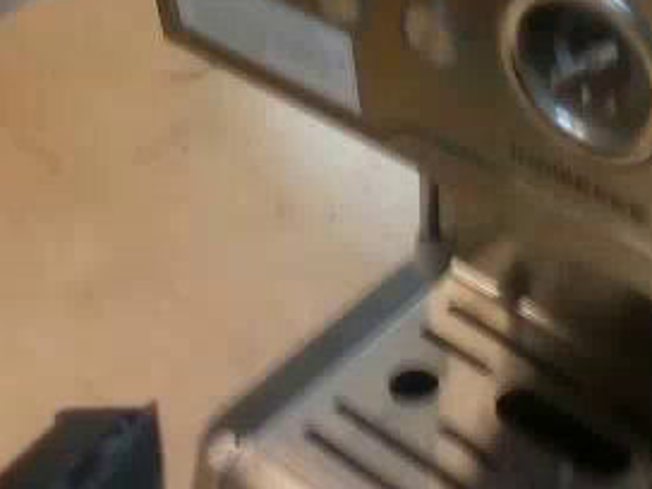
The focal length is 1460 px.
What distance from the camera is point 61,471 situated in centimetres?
10.3

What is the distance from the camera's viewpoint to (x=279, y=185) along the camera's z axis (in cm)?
71.7

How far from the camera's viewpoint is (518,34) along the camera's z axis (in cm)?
31.2

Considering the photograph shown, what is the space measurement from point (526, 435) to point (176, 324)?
0.635 ft

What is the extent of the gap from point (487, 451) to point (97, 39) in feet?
1.317

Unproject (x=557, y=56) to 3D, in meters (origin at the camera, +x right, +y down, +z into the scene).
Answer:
(0.050, -0.040, 0.311)

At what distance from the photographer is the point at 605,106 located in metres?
0.308

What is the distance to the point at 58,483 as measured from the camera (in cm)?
10.1

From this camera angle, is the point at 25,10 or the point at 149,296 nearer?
the point at 149,296

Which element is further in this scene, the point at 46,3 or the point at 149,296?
the point at 46,3

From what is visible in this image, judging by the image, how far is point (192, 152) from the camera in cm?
74.2

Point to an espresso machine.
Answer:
[650,80]

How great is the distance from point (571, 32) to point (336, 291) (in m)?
0.367

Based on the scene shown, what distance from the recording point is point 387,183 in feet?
2.334

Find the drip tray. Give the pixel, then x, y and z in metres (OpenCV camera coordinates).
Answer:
(389, 427), at (0.023, 0.065, 0.529)

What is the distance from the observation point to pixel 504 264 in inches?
22.05

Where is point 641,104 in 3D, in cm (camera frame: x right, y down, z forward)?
(6.5, -2.9, 29.9)

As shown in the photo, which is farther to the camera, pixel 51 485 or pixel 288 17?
pixel 288 17

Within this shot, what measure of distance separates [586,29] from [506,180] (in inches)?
2.28
